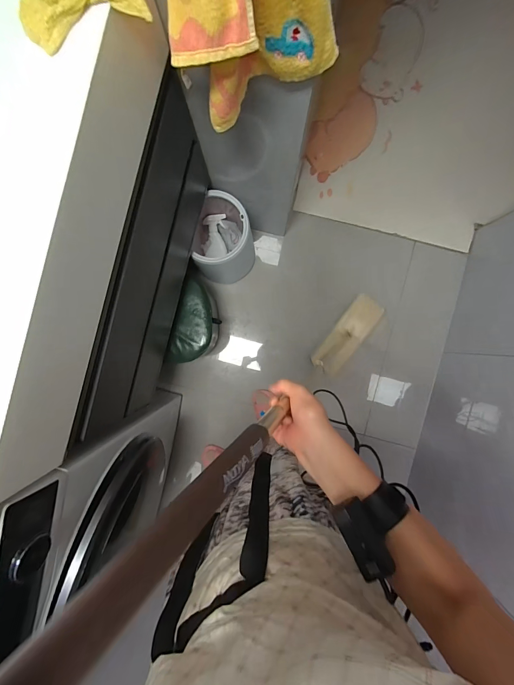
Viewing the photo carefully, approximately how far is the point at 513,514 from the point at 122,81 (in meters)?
1.16

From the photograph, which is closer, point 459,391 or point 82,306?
point 82,306

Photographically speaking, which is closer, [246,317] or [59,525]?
[59,525]

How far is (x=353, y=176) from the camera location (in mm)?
1226

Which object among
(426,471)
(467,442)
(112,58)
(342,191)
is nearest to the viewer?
(112,58)

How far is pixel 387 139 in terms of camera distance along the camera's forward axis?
1.20m

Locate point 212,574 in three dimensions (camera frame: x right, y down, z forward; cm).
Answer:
(-5.5, 28.5, 37.5)

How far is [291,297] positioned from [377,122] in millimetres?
763

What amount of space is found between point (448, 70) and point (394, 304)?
3.647 ft

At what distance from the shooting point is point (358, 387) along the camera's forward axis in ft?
3.94

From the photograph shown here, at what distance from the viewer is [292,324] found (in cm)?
125.3

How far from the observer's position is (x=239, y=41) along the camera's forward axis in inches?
14.34

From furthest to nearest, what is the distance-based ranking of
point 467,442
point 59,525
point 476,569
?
point 467,442 > point 476,569 > point 59,525

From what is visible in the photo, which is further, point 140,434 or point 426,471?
point 426,471

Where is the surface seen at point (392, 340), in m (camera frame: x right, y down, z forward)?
(0.537, -0.010, 1.212)

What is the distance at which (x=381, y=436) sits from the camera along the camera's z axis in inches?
46.50

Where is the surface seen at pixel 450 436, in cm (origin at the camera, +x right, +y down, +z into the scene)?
(64.8, 31.6, 102.5)

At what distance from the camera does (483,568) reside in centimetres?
78.0

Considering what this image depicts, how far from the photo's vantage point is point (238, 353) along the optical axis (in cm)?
236.8

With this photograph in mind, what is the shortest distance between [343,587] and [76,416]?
1.480 ft

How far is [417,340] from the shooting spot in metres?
1.25

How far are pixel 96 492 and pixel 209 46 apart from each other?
74.3cm

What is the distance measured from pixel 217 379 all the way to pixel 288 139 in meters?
0.88
